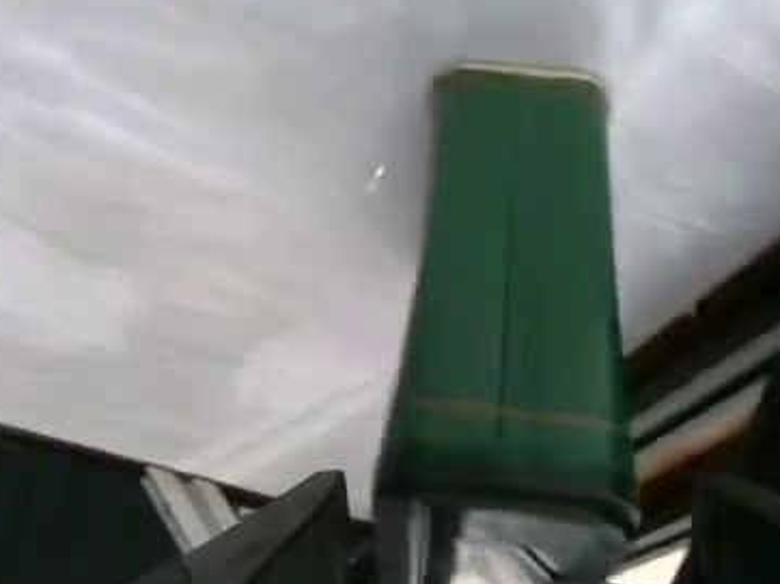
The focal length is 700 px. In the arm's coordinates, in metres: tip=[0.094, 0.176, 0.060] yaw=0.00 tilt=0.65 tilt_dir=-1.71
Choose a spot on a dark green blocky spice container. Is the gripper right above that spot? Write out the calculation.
Dark green blocky spice container: pixel (505, 483)
Spot straight below the gripper: (527, 497)
Error right in the picture ≈ -0.004 m
Error up in the picture ≈ 0.024 m
Picture right, in the arm's axes = (cos(yaw), sin(yaw)) = (cos(0.00), sin(0.00)) = (1.000, 0.000)
Picture up, in the arm's axes = (-sin(yaw), cos(yaw)) = (0.000, 1.000)
Move = error right · picture right + error up · picture up = -0.004 · (1.000, 0.000) + 0.024 · (0.000, 1.000) = (-0.004, 0.024) m
New position = tip + move = (0.094, 0.176) + (-0.004, 0.024) = (0.090, 0.200) m
Length of the move = √((-0.004)² + 0.024²) = 0.024 m
Lined up (within 0.02 m)? 0.024 ≥ 0.02, so no
